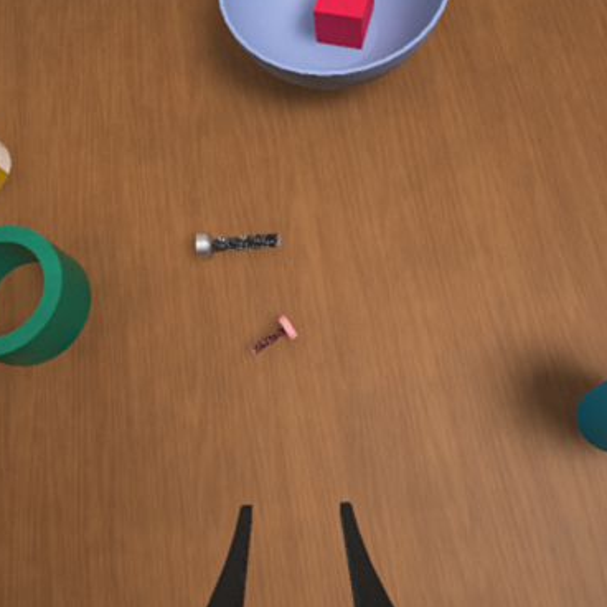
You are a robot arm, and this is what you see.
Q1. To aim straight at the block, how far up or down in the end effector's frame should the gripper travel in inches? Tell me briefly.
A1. I'd say 9.1in up.

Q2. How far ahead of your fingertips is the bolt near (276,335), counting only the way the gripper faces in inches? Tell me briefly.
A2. It's 11.6in.

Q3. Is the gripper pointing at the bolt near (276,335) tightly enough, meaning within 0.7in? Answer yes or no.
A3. no

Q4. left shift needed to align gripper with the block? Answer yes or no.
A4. no

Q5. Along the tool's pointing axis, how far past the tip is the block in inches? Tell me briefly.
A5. Roughly 14.7in.

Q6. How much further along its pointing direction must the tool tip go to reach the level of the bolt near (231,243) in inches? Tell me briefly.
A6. It's 12.9in.

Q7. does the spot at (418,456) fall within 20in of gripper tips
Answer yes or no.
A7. yes

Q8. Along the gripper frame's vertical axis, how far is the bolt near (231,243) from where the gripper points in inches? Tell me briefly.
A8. The bolt near (231,243) is 1.6in up.

